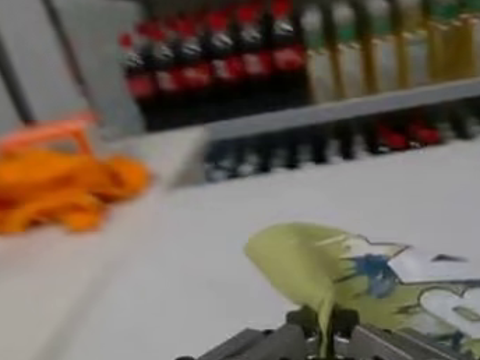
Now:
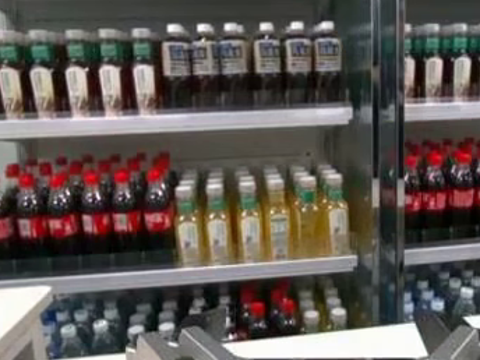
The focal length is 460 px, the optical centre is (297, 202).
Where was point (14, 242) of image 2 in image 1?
[157, 96]
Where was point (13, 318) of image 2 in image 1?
[181, 154]
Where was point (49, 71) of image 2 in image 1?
out of view
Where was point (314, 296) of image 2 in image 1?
[452, 126]
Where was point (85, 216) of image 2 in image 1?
[218, 62]
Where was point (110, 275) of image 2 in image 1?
[248, 119]
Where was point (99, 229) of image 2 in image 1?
[232, 74]
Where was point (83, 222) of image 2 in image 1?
[216, 68]
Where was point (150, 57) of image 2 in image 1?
out of view
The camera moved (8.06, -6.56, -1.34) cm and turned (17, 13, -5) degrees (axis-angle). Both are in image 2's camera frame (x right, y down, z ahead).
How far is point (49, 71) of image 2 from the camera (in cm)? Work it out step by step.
Match in image 1: out of view, so can't triangulate
Estimated depth ≈ 99.3 cm
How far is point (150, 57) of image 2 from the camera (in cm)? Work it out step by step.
Match in image 1: out of view, so can't triangulate
Estimated depth ≈ 102.3 cm
